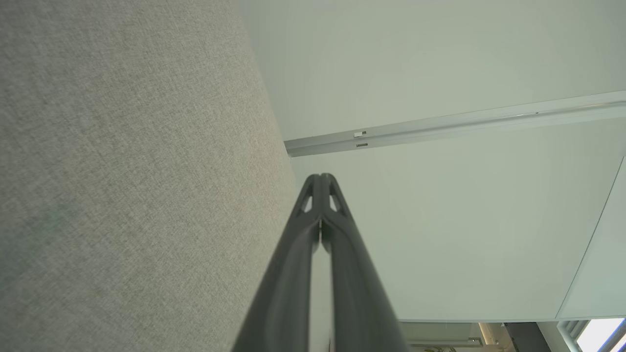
Q: Looking at this photo, what's the depth of the surface at (221, 243), in centimeters? Format: JSON
A: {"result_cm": 21.5}
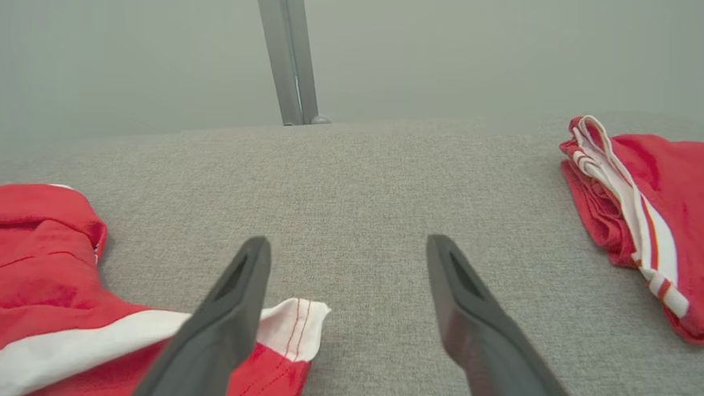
Q: Looking at this photo, what's the depth of the surface at (275, 213), in centimeters? Format: JSON
A: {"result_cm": 27.9}
